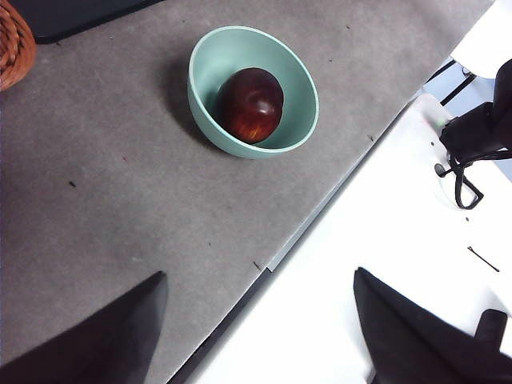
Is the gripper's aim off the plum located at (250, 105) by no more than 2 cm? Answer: no
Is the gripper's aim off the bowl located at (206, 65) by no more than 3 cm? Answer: no
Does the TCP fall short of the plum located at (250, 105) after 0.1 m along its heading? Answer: yes
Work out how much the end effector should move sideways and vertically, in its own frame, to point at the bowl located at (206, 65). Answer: 2.0 in left; 2.5 in up
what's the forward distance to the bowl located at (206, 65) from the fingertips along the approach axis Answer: roughly 9.7 in
